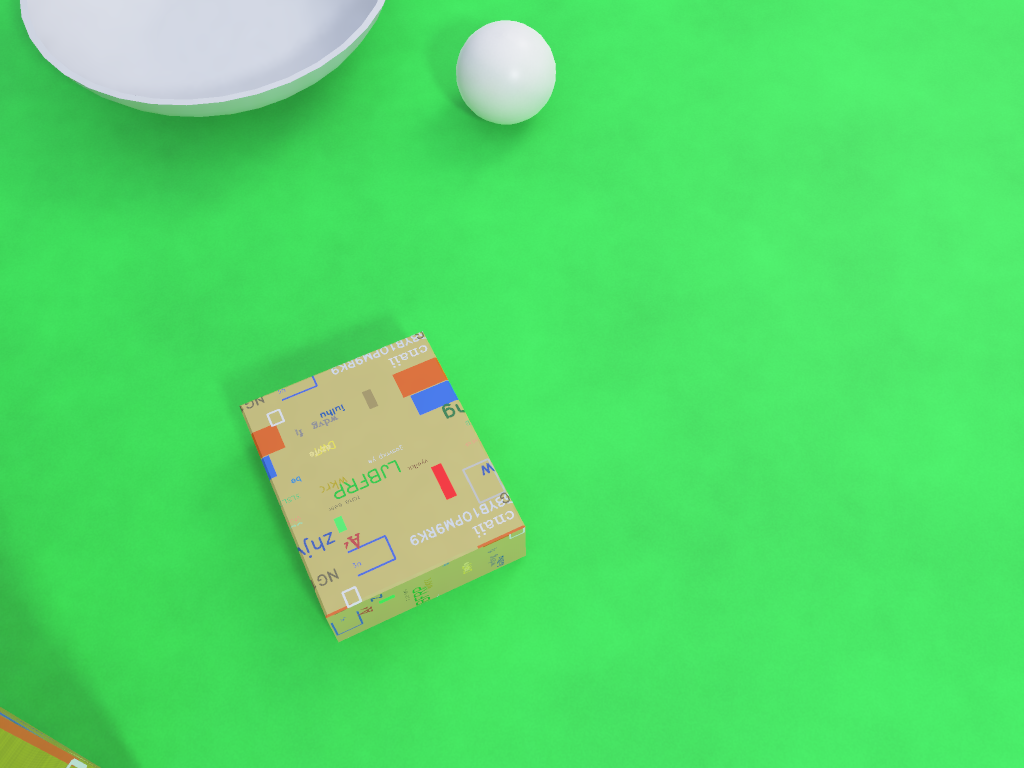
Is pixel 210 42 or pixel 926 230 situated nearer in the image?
pixel 926 230

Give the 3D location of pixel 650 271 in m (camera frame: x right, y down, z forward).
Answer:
(0.056, -0.046, 0.442)

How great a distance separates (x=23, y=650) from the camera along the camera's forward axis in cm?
36.8

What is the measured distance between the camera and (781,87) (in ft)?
1.61

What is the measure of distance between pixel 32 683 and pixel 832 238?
1.125 feet

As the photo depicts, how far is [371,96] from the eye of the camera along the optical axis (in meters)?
0.49

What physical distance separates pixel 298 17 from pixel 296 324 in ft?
0.56

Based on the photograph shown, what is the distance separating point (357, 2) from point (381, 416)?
0.22 meters

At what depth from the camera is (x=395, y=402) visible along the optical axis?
1.253ft

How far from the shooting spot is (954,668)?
36.1cm

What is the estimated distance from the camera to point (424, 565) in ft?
1.16

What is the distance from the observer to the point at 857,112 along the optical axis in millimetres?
483

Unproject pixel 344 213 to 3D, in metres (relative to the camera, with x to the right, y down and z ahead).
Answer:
(-0.070, -0.072, 0.459)

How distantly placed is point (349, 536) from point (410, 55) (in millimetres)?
250

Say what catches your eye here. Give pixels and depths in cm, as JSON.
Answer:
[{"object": "ball", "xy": [505, 72], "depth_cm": 44.8}]

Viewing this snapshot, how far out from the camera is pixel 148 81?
49.1 centimetres

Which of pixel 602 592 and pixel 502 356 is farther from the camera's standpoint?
pixel 502 356
